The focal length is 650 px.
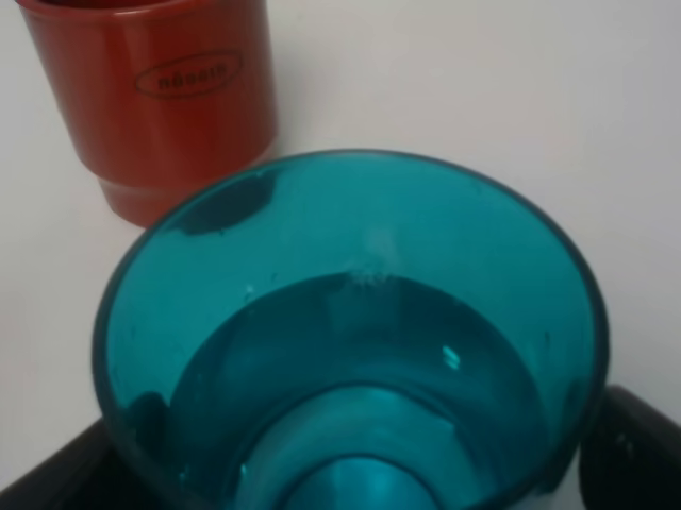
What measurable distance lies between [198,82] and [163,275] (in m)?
0.112

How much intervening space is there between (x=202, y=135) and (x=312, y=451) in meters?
0.112

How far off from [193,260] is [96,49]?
0.345 ft

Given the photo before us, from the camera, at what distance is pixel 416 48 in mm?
346

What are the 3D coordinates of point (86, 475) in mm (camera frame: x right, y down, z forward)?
(-30, 27, 78)

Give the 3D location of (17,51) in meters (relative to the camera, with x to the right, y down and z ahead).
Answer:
(-0.180, -0.112, 0.365)

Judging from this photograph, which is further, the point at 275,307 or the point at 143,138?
the point at 143,138

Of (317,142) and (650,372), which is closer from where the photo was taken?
(650,372)

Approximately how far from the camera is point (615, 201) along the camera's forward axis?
24.4 cm

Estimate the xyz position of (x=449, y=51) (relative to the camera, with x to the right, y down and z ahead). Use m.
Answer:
(0.058, -0.105, 0.341)

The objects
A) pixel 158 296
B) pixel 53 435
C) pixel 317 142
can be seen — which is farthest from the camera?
pixel 317 142

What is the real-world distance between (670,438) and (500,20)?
0.324m

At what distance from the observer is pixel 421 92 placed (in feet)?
1.018

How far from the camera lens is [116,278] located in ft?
0.299

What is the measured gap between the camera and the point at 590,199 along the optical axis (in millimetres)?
246

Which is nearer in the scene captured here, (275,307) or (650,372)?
(275,307)

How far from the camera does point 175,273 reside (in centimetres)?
10.6

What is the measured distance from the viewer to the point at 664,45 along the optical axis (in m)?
0.338

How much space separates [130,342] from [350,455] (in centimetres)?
7.1

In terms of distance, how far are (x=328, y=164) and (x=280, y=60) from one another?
0.801 feet

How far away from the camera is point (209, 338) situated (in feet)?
0.386

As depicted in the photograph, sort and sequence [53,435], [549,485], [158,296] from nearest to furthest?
[549,485] → [158,296] → [53,435]

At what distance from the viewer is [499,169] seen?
0.262 m
